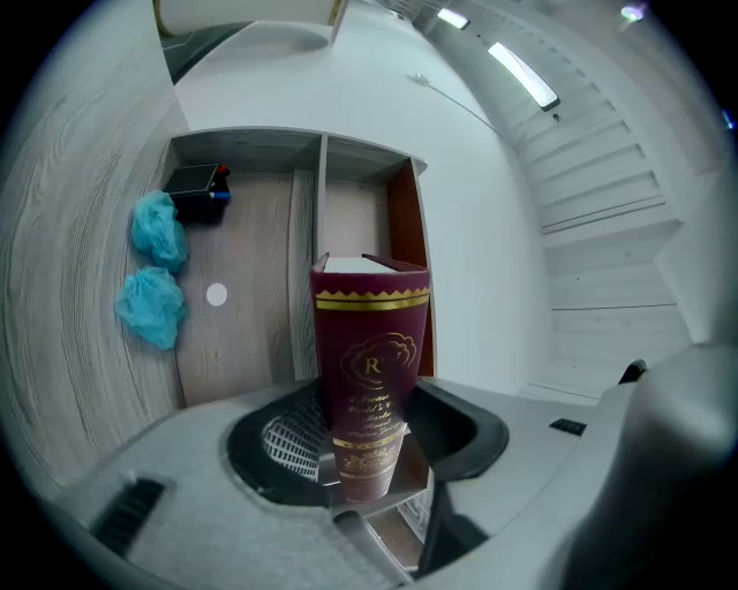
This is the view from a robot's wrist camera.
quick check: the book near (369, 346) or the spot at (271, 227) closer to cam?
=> The book near (369, 346).
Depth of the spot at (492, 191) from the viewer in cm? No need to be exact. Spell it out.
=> Seventy-five centimetres.
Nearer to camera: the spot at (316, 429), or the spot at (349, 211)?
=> The spot at (316, 429).
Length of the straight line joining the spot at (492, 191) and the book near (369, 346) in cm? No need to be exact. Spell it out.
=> One hundred eleven centimetres.
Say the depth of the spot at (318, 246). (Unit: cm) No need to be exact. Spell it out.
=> Twenty-six centimetres.
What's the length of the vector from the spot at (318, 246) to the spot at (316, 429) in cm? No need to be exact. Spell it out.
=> Twenty-four centimetres.
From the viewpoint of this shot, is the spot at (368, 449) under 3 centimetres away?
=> No.
